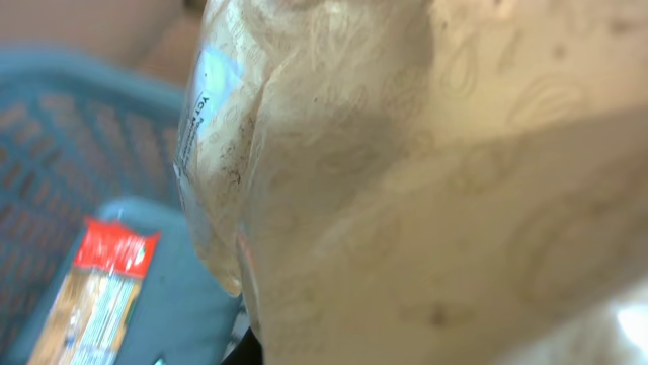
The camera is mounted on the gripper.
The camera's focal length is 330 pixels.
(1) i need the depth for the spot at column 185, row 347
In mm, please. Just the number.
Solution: 426
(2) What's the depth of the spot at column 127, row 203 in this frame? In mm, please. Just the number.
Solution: 469
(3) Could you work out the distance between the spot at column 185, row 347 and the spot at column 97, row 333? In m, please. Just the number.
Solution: 0.104
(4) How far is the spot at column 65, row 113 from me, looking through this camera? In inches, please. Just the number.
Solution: 12.1
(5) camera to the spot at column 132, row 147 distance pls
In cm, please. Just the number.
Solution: 35.2
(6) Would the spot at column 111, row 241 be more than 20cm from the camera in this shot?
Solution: yep
